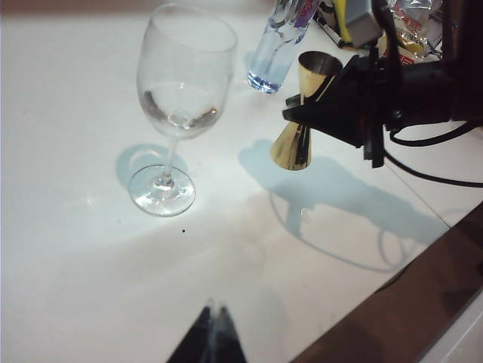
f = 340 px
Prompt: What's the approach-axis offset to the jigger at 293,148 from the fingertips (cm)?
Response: It's 30.3 cm.

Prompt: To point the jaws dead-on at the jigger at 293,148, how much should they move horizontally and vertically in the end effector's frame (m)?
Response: Move the gripper 0.059 m right and 0.079 m down.

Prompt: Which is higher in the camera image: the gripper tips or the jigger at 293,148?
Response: The jigger at 293,148 is higher in the camera image.

